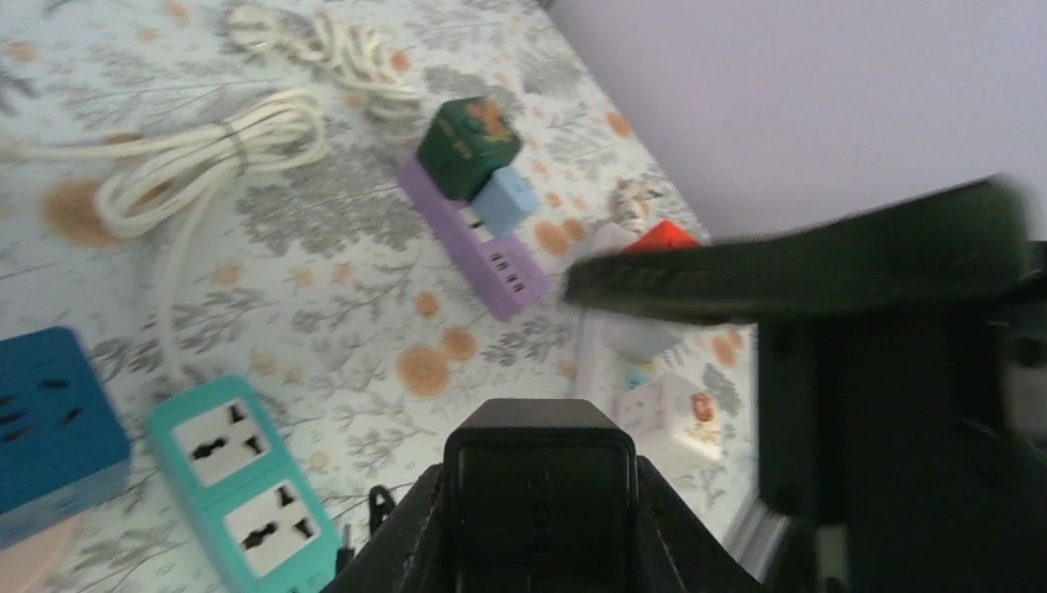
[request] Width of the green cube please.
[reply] 0.076 metres.
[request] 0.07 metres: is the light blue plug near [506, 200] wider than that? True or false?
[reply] False.
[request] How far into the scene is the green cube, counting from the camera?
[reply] 0.397 metres.
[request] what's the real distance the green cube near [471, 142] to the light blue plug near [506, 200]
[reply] 0.053 metres.
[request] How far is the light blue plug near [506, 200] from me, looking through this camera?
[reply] 0.423 metres.
